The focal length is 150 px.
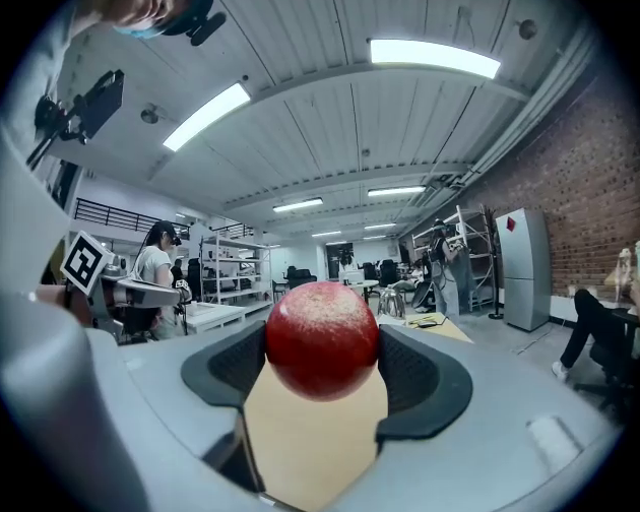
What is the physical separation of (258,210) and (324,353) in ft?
14.266

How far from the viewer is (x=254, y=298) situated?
4371 millimetres

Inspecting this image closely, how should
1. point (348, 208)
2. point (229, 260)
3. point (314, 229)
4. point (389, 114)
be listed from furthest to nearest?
1. point (314, 229)
2. point (348, 208)
3. point (229, 260)
4. point (389, 114)

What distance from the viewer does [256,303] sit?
3.816 metres

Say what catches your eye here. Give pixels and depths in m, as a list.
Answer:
- apple (322, 339): 0.067 m

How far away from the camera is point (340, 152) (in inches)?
79.32

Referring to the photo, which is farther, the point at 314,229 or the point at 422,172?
the point at 314,229

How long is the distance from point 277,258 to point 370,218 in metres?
3.462

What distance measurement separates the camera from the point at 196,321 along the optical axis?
35.47 inches

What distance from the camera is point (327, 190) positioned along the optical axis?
3.147 m

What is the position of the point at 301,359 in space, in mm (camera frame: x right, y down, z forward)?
(-10, 51, 68)

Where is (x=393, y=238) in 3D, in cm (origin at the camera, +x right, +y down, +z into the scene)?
(264.5, -62.9, 514.4)

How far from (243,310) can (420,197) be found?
13.550 ft

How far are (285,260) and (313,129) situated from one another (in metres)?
4.324

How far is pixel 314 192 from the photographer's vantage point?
319.1cm

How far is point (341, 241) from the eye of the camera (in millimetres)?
5338

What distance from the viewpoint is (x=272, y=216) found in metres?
4.422

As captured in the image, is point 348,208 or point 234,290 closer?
point 234,290
